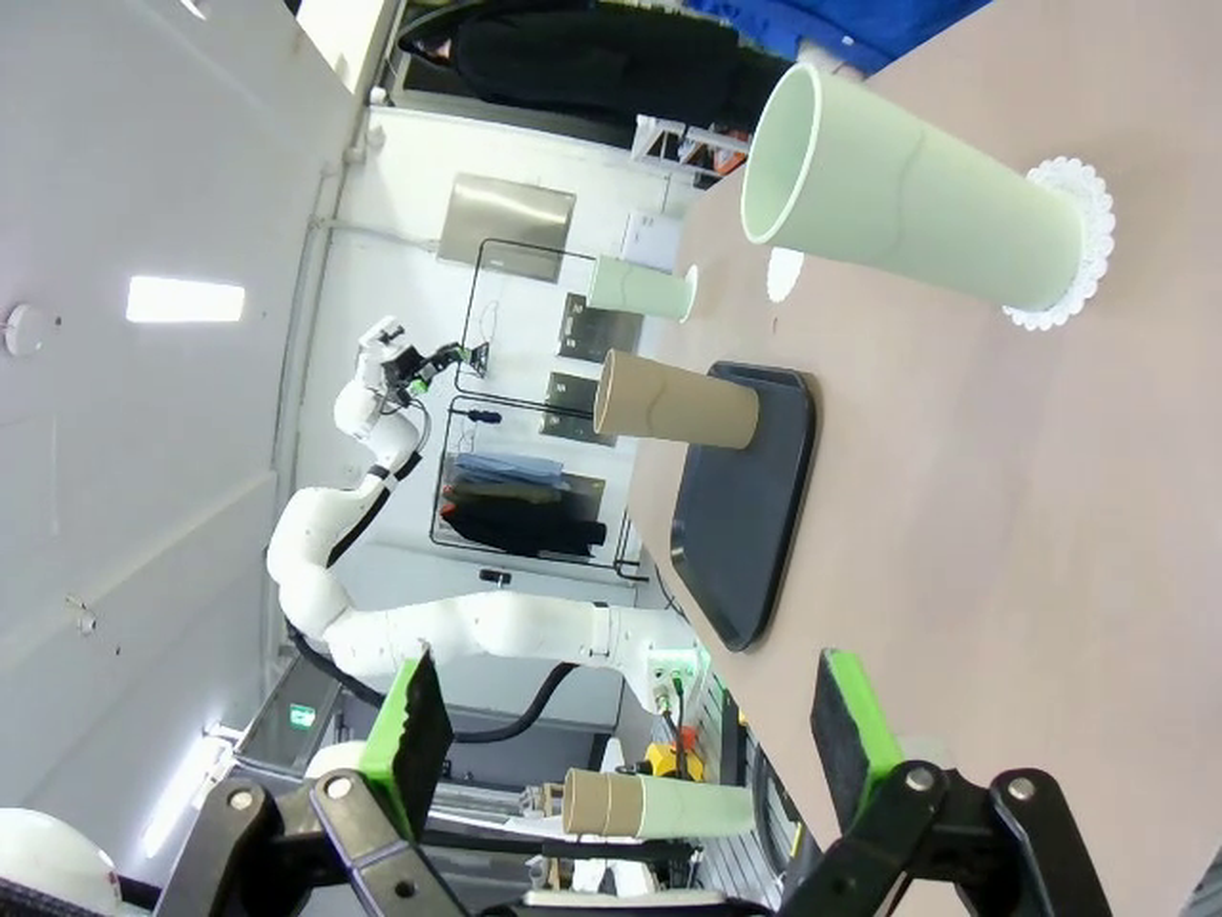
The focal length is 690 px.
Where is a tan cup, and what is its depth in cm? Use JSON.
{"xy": [652, 400], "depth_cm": 66.5}
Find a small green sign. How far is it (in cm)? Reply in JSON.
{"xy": [302, 715], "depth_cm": 438.7}
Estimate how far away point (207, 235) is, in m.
2.53
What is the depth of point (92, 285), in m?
1.78
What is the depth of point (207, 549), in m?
3.14
